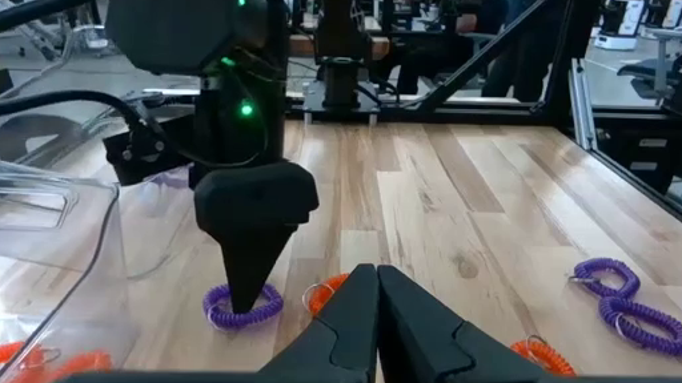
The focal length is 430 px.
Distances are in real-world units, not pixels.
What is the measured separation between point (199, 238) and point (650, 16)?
374.5 cm

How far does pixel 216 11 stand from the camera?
0.188 meters

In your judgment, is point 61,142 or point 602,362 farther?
point 61,142

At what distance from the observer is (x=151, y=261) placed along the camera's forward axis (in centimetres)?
35.7

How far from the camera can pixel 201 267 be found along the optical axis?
0.351 meters

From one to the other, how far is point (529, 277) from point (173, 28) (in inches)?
12.29

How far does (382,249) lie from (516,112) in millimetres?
455

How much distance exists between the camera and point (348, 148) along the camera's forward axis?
609 mm

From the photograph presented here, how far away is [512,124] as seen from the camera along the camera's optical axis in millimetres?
719

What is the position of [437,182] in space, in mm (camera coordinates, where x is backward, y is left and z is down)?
(-512, -114, -10)

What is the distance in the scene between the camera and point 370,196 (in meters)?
0.479

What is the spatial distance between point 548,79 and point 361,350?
74.0cm

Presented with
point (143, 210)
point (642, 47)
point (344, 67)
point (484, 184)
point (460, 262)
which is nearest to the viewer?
point (460, 262)

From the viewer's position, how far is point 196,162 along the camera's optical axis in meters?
0.267

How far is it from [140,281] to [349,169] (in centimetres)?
28.4

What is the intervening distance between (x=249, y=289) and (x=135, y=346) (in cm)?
8.2

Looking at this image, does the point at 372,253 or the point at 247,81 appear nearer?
the point at 247,81

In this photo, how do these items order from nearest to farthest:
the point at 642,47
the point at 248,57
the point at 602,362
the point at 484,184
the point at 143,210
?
the point at 248,57, the point at 602,362, the point at 143,210, the point at 484,184, the point at 642,47

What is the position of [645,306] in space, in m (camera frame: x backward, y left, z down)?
(-0.312, -0.226, 0.086)

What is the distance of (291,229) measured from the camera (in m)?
0.240

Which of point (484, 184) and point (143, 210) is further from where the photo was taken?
point (484, 184)

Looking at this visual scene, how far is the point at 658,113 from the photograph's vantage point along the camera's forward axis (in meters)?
0.739

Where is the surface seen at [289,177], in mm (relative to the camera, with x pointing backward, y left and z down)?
(-221, 26, -7)
